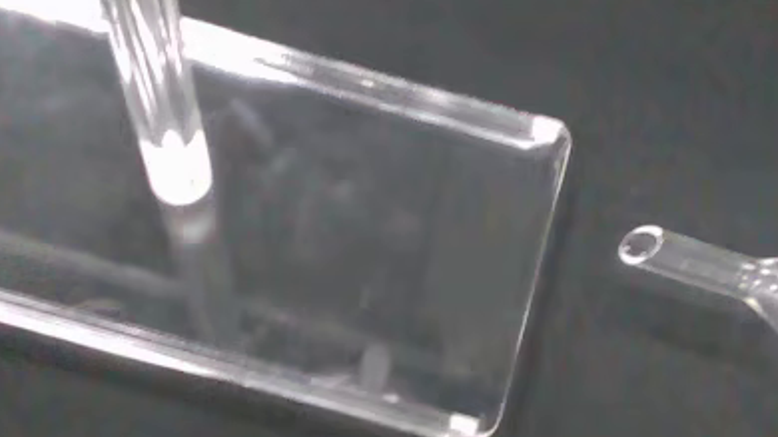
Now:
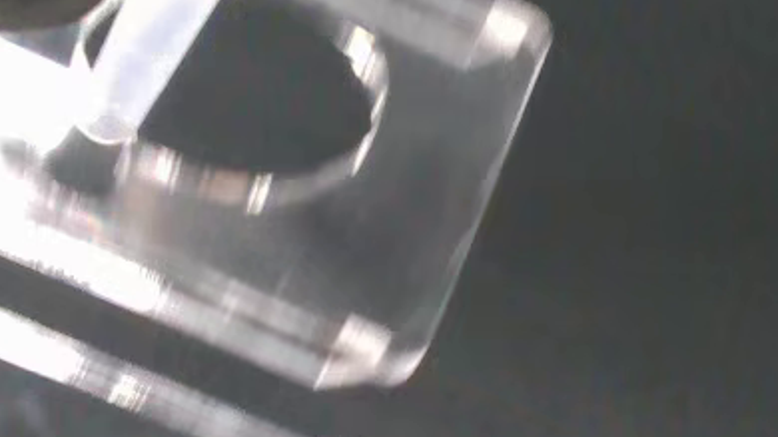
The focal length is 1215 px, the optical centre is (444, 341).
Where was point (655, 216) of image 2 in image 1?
out of view
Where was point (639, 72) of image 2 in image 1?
out of view
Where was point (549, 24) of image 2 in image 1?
out of view
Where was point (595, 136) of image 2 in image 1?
out of view
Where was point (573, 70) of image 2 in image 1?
out of view
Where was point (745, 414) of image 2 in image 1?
out of view
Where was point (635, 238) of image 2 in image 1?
out of view
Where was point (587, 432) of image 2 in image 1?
out of view
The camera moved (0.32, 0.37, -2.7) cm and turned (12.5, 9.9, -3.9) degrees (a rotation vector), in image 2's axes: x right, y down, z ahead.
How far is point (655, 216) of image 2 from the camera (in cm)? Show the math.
Same point in image 1: out of view, so can't triangulate
Depth by eye ≈ 45.7 cm
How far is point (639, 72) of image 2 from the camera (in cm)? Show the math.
Same point in image 1: out of view, so can't triangulate
Depth by eye ≈ 49.7 cm
